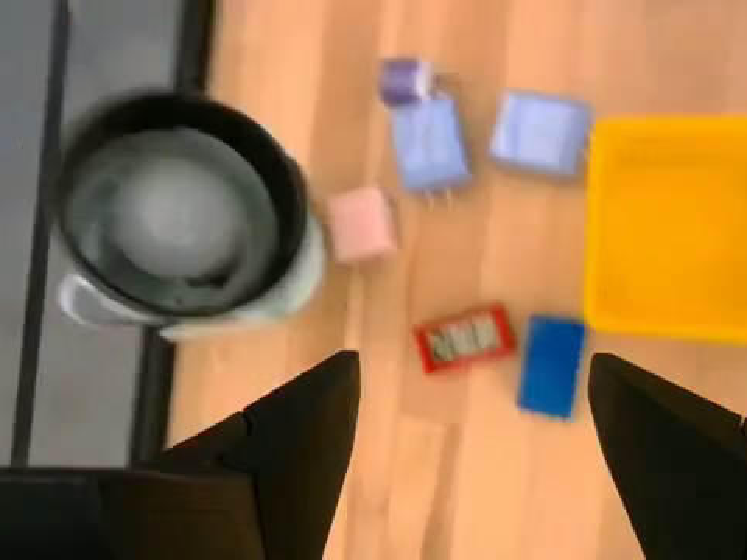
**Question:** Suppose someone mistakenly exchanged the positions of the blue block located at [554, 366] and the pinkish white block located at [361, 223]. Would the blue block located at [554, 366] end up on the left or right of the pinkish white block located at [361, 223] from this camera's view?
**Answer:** left

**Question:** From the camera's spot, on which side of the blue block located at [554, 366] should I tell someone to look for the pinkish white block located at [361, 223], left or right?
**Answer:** left

